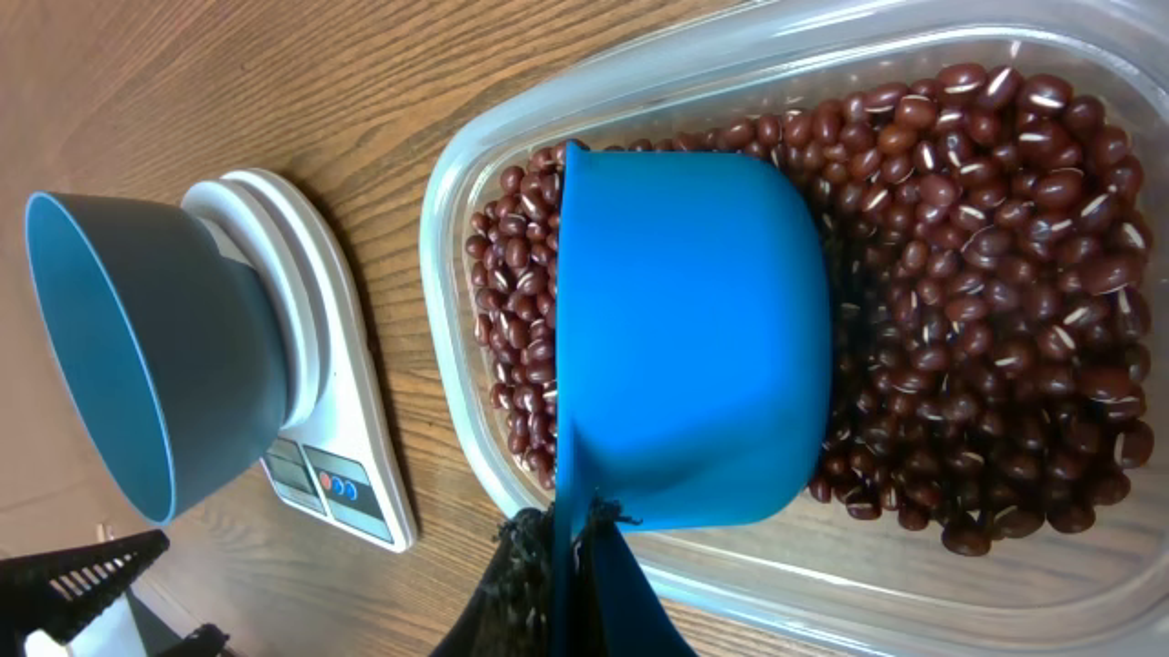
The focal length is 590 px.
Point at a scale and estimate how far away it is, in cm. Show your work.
Location: (331, 466)
Edge pixels: (244, 170), (358, 535)
Apparent size = sqrt((358 - 244)^2 + (535 - 170)^2) = 382 px
True size ≈ 22.0 cm
Depth = focal length * true size / apparent size = 590 * 22.0 / 382 = 34.0 cm
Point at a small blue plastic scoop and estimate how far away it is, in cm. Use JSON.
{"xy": [691, 292], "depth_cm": 9.8}
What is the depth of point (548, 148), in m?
0.135
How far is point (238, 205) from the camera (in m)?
0.293
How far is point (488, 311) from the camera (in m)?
0.151
